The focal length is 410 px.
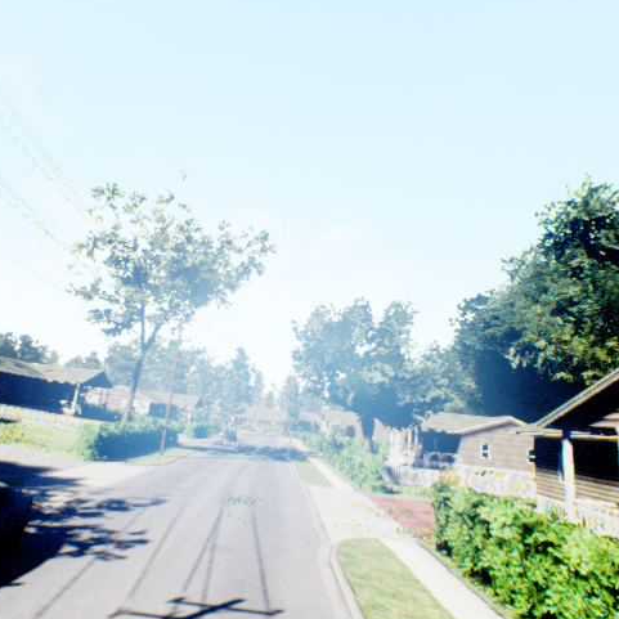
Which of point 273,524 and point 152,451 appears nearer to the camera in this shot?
point 273,524

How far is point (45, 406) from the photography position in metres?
51.2

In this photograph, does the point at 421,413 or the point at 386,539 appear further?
the point at 421,413

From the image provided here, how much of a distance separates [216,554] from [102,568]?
2.98 m

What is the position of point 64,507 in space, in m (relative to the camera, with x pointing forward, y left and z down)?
(12.80, 8.21, 6.68)

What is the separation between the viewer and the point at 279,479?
2571 centimetres

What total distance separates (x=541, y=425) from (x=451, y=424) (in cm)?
3516

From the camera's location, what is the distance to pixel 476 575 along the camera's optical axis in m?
11.7

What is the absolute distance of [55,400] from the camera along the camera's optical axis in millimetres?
49509

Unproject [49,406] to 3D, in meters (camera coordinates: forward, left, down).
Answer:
(52.17, 35.43, 13.27)

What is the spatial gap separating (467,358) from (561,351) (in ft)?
72.6

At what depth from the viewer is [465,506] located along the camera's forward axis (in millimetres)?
12204

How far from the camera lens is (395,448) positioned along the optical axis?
53607 millimetres

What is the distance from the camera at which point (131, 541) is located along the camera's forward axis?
34.6 ft

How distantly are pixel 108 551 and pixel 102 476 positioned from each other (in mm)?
10664

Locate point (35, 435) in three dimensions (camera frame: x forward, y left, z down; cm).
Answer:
(2958, 2131, 986)

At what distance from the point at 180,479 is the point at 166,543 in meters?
11.1

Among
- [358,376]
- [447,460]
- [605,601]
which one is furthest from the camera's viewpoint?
[447,460]

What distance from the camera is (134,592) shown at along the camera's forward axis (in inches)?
301

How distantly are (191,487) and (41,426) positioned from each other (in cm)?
2402

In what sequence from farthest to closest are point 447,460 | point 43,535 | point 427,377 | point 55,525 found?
point 447,460
point 427,377
point 55,525
point 43,535

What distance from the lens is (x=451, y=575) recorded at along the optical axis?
1110cm

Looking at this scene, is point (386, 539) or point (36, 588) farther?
point (386, 539)
